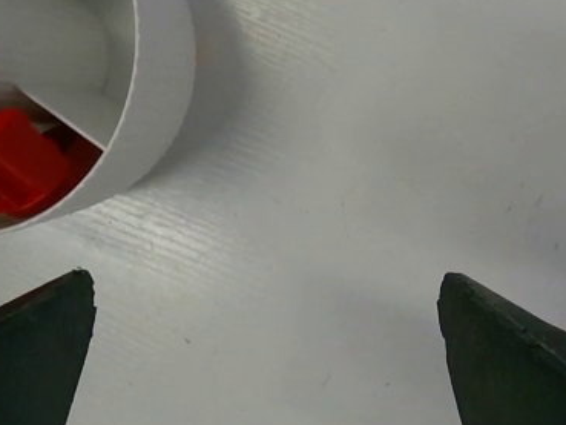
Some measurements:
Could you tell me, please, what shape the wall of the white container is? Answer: The visible part of its wall is curved and rounded.
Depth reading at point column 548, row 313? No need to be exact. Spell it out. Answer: Twenty-nine centimetres
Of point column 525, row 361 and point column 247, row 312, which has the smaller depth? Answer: Point column 525, row 361
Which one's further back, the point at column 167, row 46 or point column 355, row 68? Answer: Point column 355, row 68
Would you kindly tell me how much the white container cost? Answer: Sorry, the photo can't show that.
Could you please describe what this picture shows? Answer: A pale, lightly marked surface is seen from between two dark gripper fingers, with part of a white, round-walled container holding something red at the upper left.
